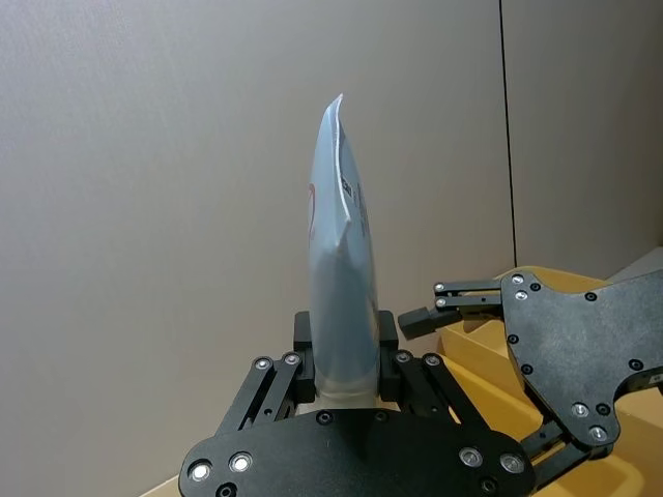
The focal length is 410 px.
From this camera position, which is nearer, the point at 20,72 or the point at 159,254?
the point at 20,72

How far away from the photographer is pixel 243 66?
0.355 metres

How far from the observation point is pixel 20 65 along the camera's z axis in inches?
11.12

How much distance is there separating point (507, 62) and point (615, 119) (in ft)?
0.900

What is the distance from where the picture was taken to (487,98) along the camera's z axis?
50.2cm

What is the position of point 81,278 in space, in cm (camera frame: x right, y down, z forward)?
(-20.3, 2.3, 33.0)

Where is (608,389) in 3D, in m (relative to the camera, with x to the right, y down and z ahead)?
(0.117, 0.059, 0.170)

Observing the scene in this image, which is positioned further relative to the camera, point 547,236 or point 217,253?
point 547,236

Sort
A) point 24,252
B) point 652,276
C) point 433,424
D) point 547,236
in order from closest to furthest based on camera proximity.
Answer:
point 433,424
point 652,276
point 24,252
point 547,236

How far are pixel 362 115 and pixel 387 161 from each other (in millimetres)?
59

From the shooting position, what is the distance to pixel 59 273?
1.054ft

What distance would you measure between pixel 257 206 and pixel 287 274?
7.9 centimetres

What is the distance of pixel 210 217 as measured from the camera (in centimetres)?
37.1

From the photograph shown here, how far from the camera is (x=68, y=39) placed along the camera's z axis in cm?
29.3

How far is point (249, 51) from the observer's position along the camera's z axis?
0.354 meters

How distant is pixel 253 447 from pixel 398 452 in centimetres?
4.2

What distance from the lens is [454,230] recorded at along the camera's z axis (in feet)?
1.725

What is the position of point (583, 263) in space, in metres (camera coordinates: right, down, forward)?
(0.433, 0.023, 0.691)

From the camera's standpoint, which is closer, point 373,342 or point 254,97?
point 373,342

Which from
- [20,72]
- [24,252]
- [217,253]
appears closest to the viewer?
[20,72]

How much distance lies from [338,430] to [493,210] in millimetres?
496

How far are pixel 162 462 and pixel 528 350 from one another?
367mm

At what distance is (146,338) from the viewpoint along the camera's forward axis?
0.365m
